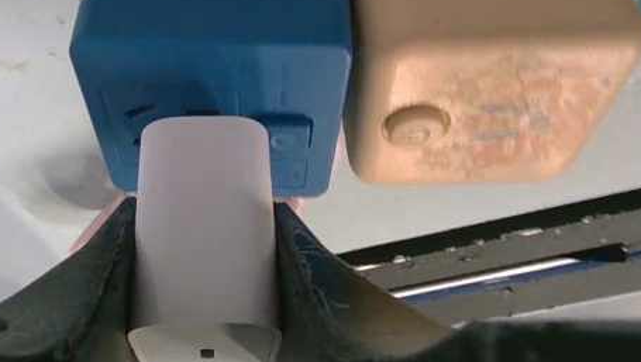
Input: Given pixel column 142, row 76 and pixel column 417, row 273, return the one closer to the camera. Tell me briefly.
Output: Closer: pixel column 142, row 76
Input: Which one is closer up, pixel column 283, row 352 or pixel column 116, row 292? Tell me briefly.
Output: It looks like pixel column 116, row 292 is nearer.
Input: How far does pixel column 283, row 352 sit from pixel column 116, row 292? Tell me briefly.
Output: Straight line: 3.7 cm.
